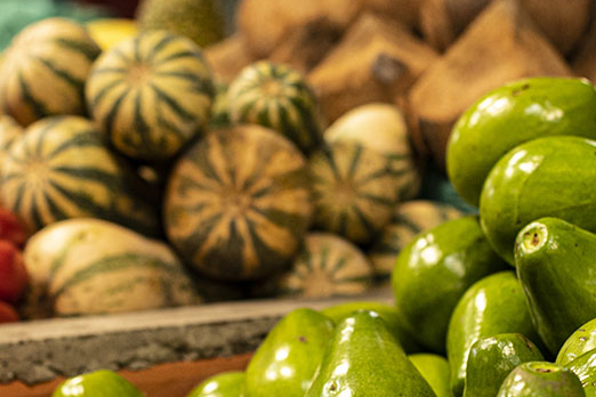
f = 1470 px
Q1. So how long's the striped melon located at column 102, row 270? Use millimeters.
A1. Physically, the striped melon located at column 102, row 270 is about 159 millimeters in length.

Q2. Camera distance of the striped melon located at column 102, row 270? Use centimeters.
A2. The striped melon located at column 102, row 270 appears at a camera distance of 139.1 centimeters.

